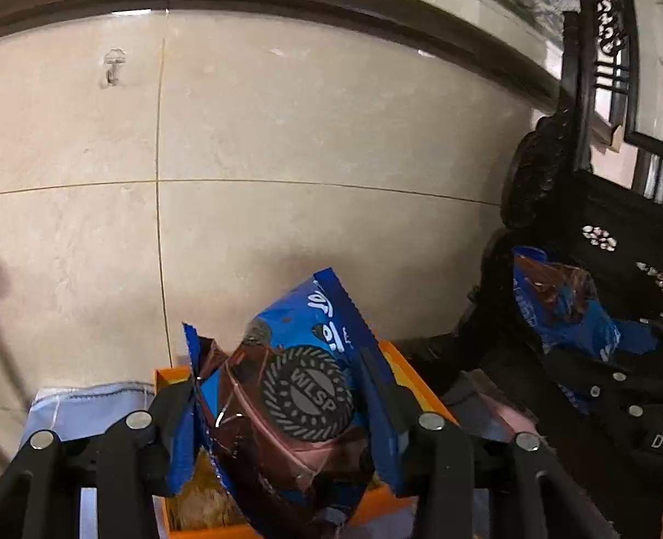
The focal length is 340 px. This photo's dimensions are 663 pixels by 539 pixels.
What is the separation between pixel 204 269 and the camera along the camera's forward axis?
0.404m

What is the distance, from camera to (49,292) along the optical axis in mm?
330

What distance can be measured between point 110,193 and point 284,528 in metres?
0.376

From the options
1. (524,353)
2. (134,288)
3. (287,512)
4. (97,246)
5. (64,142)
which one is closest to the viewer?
(287,512)

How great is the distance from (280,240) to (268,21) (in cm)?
27.1

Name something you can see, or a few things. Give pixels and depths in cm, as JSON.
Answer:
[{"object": "orange box", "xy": [212, 537], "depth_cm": 20.5}, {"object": "blue cookie bag", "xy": [290, 400], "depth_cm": 9.2}]

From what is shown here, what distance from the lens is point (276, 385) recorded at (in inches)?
3.68

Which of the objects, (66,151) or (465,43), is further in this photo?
(465,43)

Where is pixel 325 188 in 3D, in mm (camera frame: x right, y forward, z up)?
(-7, 416, 101)

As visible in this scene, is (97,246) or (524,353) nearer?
(97,246)

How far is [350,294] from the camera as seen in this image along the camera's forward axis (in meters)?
0.505

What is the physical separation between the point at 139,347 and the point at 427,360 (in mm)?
438

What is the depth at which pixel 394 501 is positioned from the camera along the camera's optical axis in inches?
12.27

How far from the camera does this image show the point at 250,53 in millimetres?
308

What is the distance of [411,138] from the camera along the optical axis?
1.401 ft

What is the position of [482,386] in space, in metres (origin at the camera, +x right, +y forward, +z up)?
(0.290, 0.564, -0.216)

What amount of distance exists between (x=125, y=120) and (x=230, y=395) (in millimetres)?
341

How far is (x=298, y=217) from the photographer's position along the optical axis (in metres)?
0.420
